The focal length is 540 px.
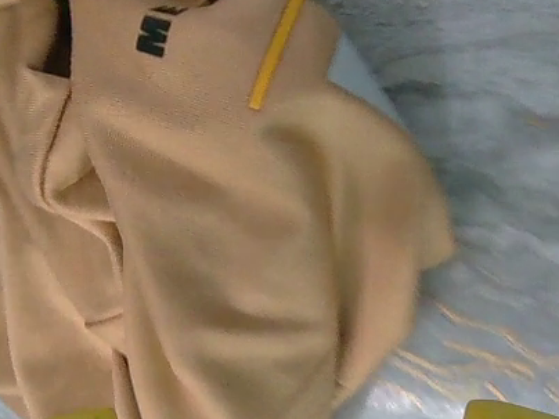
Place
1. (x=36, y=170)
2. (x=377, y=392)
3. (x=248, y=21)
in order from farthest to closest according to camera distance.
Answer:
(x=377, y=392) → (x=36, y=170) → (x=248, y=21)

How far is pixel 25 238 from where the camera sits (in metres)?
0.16

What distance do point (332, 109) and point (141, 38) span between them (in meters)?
0.04

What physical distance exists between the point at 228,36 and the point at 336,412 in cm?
11.8

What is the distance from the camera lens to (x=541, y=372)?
133 mm

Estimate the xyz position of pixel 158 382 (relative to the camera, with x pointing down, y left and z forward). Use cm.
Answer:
(4.2, 2.9, 13.0)

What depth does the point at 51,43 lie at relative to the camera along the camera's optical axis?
0.14 m

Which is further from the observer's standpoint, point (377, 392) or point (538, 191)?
point (377, 392)

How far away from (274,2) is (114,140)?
4.4cm

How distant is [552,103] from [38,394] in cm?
17.0

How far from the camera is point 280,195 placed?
11.3 cm

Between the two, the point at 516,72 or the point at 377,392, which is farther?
the point at 377,392

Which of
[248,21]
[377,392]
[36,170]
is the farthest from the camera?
[377,392]

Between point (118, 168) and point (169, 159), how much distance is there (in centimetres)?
1.2

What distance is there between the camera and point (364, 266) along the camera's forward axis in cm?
12.6

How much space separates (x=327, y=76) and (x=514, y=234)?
0.06 meters

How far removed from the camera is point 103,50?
11.8 centimetres

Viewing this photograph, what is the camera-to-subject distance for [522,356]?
0.442 feet

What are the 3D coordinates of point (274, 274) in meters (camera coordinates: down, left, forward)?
(0.014, 0.001, 0.118)

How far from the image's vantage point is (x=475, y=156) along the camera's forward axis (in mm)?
134

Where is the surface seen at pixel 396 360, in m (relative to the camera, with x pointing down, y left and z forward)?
(0.043, -0.034, 0.154)

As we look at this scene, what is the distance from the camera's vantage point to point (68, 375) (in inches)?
6.65
